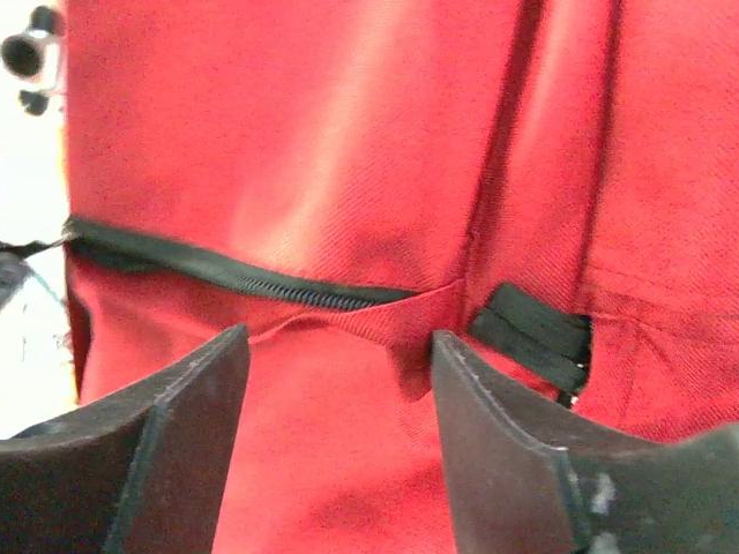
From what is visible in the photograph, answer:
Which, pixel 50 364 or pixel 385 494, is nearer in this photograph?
pixel 385 494

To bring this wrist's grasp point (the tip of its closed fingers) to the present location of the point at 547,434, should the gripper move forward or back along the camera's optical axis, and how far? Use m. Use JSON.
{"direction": "back", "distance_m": 0.077}

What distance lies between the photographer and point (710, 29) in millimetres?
133

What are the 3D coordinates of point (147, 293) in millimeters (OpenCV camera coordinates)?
(-107, 8, 237)

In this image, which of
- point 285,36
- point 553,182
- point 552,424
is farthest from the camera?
point 285,36

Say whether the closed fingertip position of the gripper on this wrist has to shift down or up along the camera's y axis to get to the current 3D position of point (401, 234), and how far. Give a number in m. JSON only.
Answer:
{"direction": "up", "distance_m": 0.032}

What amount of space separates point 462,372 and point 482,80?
97mm

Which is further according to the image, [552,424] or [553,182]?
[553,182]

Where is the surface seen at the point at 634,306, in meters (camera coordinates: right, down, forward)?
(0.087, 0.010, 0.165)

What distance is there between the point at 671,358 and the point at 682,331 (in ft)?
0.033

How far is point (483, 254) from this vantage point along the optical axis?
0.174 m

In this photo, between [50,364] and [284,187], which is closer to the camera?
[284,187]

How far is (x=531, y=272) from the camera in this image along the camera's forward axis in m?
0.172

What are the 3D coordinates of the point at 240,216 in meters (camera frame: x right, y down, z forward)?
(-0.053, -0.025, 0.204)

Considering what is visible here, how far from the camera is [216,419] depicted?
113 millimetres

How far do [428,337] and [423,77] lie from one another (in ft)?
0.281

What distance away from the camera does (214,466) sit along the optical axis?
112 millimetres

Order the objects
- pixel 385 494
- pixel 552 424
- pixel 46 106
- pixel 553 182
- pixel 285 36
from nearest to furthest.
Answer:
1. pixel 552 424
2. pixel 553 182
3. pixel 285 36
4. pixel 385 494
5. pixel 46 106

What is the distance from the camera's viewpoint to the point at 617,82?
0.496ft

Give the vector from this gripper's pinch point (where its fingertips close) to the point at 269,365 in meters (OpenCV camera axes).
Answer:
(-0.035, 0.021, 0.073)

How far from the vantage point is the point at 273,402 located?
0.727 ft

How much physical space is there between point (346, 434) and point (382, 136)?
0.421 ft

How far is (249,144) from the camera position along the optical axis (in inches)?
7.86

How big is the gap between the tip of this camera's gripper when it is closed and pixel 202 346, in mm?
42

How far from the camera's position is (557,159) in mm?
158

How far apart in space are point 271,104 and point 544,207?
4.27 inches

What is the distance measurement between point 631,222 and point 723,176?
2.7 cm
